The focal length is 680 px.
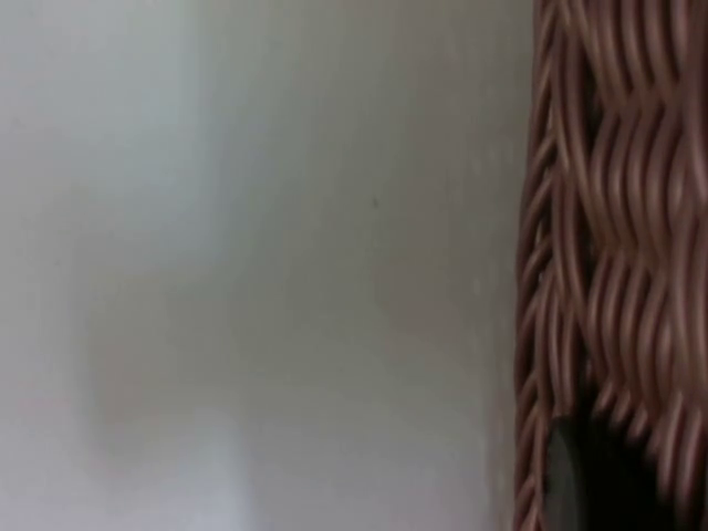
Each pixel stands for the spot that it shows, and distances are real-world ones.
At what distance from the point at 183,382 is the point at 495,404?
0.252ft

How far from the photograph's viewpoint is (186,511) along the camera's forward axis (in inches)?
5.14

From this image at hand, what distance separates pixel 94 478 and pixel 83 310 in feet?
0.10

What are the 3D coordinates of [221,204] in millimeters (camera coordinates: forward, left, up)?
(130, 26, 14)

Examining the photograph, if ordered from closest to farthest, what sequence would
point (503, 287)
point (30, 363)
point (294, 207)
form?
point (30, 363) → point (294, 207) → point (503, 287)

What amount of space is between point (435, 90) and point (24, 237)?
8.9 centimetres

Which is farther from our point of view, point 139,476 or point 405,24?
point 405,24

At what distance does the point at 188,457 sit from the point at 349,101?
0.08m

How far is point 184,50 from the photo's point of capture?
0.408 feet

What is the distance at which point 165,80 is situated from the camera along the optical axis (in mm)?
123

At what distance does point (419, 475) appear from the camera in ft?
0.52

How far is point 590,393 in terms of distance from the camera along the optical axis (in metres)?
0.13

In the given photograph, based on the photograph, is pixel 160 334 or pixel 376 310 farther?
pixel 376 310

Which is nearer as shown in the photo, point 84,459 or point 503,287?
point 84,459

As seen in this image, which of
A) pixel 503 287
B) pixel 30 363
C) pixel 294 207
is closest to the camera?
pixel 30 363

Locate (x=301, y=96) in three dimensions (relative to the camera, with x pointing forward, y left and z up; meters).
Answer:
(0.136, 0.011, 0.036)

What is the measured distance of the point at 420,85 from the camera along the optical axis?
0.493ft

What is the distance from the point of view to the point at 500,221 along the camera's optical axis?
163 mm

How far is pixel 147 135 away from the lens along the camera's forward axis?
0.12 metres

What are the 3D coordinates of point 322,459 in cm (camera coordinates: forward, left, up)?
(14.5, 0.8, -3.9)

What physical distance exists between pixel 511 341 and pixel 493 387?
0.040 feet

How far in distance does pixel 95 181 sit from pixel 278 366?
0.163ft

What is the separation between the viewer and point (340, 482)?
0.483 ft
